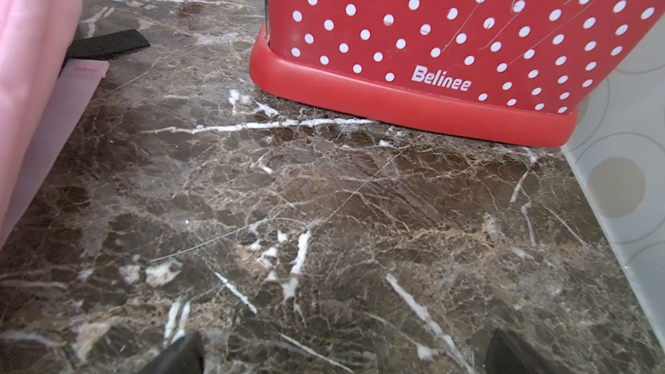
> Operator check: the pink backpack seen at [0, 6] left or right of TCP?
left
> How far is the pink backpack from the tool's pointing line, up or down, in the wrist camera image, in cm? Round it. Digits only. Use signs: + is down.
-9
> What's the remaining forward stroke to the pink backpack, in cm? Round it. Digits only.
9
